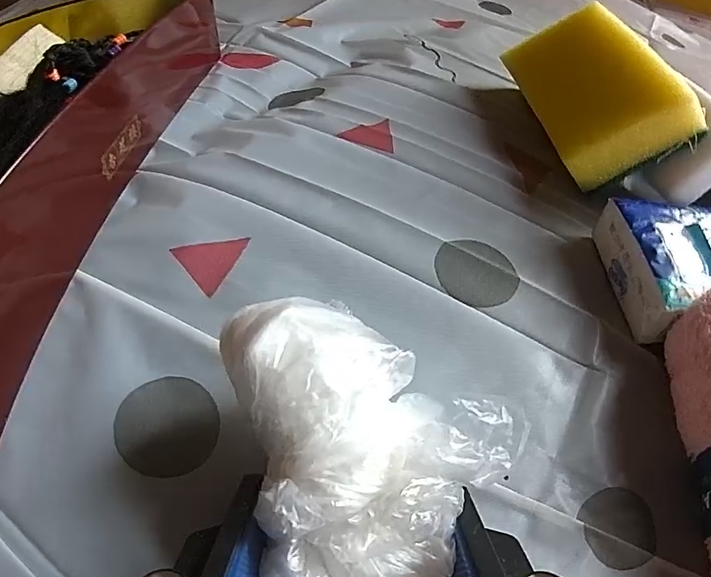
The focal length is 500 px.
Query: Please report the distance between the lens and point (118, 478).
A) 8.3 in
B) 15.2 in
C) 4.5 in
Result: C)
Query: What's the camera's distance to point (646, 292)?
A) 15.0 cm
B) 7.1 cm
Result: A)
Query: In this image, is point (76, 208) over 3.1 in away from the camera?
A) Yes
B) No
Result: A)
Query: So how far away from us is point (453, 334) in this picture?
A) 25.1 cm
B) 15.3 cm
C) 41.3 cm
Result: B)
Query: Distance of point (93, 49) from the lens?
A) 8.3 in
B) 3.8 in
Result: A)
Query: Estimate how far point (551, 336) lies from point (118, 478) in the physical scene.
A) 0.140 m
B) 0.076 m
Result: A)
